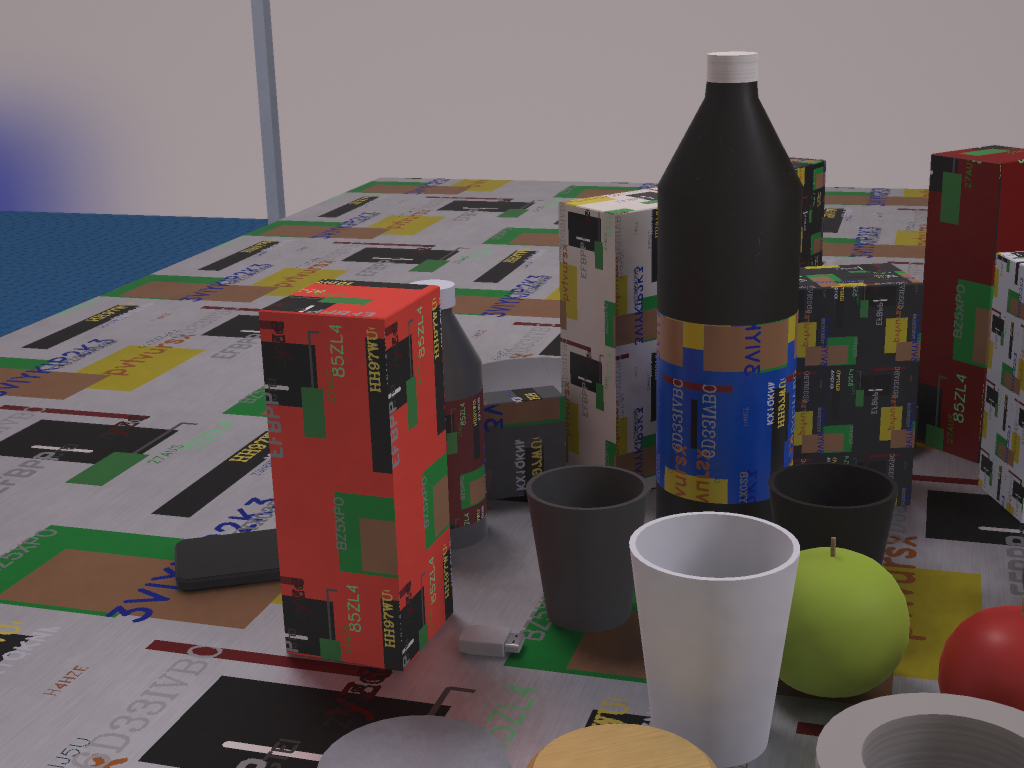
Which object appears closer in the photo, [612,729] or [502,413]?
[612,729]

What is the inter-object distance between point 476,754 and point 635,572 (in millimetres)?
119

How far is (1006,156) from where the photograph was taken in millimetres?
1000

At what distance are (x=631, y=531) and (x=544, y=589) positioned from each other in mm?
66

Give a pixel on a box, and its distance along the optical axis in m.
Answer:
(359, 468), 0.731 m

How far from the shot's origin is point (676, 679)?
2.137ft

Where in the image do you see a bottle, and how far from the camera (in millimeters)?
(726,303), 834 millimeters

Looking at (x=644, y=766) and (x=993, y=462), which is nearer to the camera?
(x=644, y=766)

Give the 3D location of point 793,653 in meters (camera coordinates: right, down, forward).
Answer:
(0.140, 0.134, 0.696)

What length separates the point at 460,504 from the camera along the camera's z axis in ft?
2.97

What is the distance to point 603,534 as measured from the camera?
2.535 ft

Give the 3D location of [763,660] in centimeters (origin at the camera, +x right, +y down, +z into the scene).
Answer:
(11.6, 12.8, 64.6)

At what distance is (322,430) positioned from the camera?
0.73 m

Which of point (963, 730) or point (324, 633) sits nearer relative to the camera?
point (963, 730)

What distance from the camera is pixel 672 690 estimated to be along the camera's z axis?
2.151 feet

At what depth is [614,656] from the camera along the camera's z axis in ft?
2.53

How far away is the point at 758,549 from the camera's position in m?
0.69

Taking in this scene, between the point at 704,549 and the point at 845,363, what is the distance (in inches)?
11.04

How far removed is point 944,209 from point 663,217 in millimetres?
284
